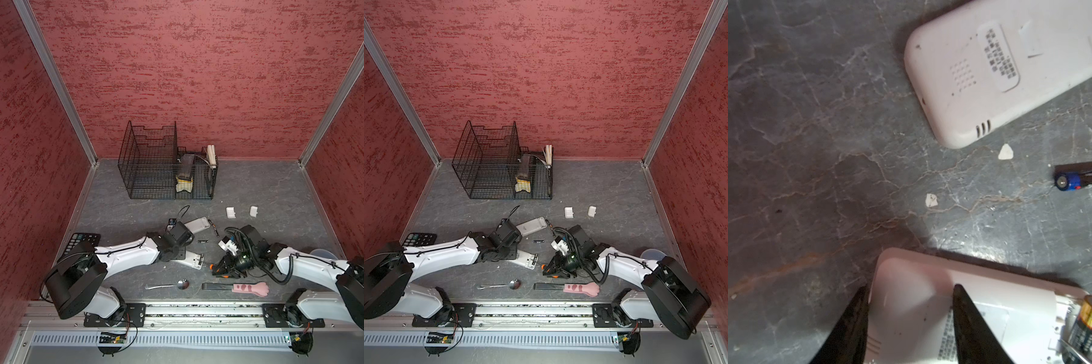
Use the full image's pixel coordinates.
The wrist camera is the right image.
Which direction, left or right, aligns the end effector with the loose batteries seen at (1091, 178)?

right

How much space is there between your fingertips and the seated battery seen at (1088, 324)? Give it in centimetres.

9.7 centimetres

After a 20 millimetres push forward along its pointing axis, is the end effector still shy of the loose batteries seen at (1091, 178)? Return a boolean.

true

